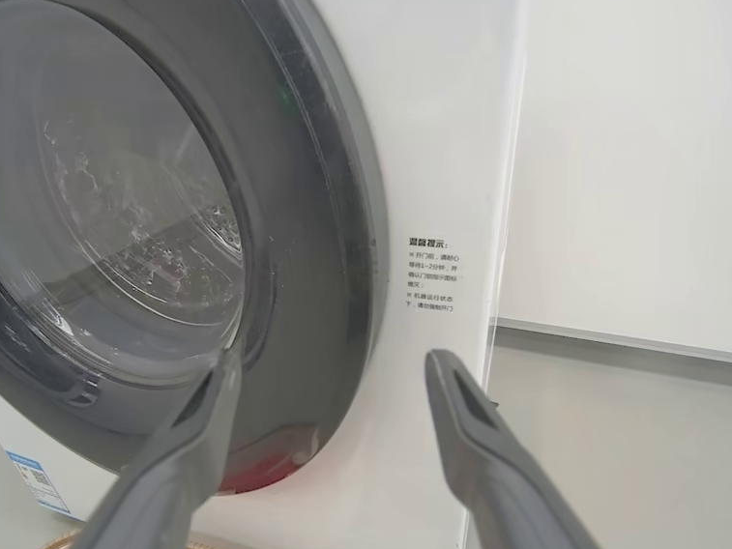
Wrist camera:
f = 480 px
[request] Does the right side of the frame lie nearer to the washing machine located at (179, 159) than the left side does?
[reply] no
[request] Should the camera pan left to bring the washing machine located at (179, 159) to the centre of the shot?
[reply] yes
